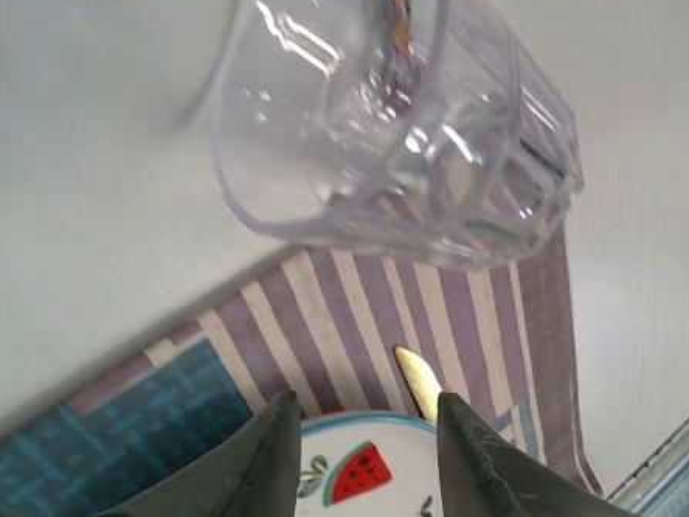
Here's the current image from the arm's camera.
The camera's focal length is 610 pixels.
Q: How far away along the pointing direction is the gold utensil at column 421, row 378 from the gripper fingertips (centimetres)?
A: 8.2
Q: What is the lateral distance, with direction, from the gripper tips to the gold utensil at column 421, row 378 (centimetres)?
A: right: 2.4
